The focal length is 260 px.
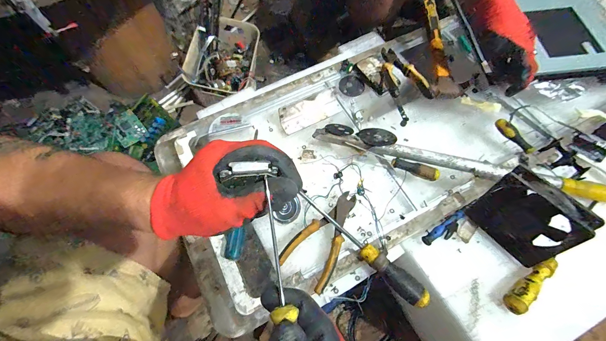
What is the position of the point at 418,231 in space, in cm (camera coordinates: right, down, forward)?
(20.5, 10.8, 45.9)

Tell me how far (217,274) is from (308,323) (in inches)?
11.89

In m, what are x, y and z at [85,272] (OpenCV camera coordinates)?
(-0.255, 0.120, 0.303)

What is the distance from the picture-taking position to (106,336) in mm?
330

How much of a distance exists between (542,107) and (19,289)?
0.90 m

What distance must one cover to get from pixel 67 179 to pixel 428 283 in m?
0.49

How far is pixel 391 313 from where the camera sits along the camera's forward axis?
62.7 cm

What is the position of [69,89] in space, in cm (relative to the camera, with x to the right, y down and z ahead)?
(-82.2, -28.5, 91.3)

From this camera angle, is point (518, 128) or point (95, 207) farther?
point (518, 128)

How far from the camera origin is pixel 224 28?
0.89 m

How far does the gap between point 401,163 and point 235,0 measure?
1.09 meters

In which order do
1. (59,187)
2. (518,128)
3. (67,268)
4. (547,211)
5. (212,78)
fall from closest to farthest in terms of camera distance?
(59,187), (67,268), (547,211), (518,128), (212,78)

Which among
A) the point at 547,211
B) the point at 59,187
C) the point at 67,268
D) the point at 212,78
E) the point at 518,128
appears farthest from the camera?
the point at 212,78

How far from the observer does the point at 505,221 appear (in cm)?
43.0

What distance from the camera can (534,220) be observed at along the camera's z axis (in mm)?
400

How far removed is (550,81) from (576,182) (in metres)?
0.25

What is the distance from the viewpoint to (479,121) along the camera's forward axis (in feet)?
1.84

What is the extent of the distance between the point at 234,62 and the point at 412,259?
75.1cm

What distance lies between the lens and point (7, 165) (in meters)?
0.23

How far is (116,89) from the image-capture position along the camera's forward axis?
0.91 m

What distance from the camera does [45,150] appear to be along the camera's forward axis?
24.8 centimetres

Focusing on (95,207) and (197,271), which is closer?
(95,207)

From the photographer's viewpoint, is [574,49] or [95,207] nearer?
[95,207]
